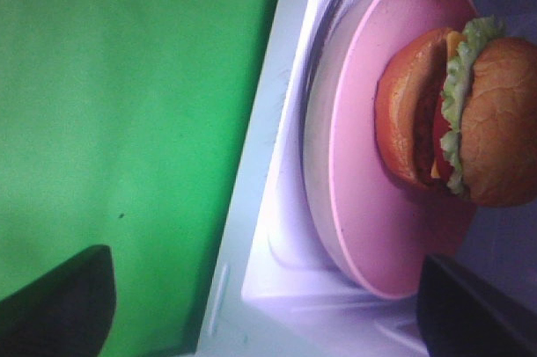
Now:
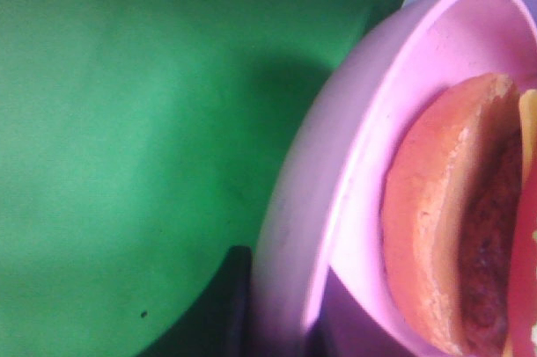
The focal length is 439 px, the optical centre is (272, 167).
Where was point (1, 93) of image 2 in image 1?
out of view
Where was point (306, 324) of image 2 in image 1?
moved
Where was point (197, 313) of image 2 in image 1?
on the gripper
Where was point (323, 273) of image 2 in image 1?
moved
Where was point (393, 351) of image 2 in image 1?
on the gripper
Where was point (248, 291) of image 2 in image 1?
on the gripper
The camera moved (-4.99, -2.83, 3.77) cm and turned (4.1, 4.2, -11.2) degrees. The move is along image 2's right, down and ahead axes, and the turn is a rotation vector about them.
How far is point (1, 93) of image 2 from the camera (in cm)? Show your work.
Match in image 1: out of view, so can't triangulate
Depth by eye ≈ 14.1 cm
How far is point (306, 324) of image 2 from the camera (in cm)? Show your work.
Match in image 1: it moved, so can't triangulate
Depth by eye ≈ 8.2 cm
